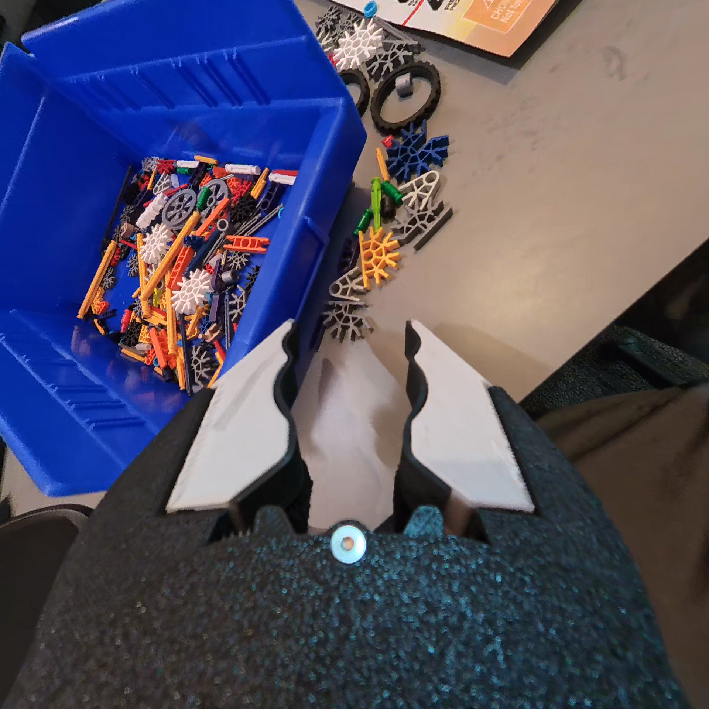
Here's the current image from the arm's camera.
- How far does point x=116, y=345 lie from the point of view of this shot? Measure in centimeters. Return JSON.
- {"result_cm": 27.1}
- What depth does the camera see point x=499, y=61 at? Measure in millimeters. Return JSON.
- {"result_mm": 170}
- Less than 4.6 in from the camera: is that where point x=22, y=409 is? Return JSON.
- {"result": false}
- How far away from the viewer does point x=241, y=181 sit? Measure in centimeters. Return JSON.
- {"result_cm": 23.8}
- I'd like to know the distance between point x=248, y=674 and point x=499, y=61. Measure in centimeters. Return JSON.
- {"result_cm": 26.5}
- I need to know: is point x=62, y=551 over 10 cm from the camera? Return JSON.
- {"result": true}
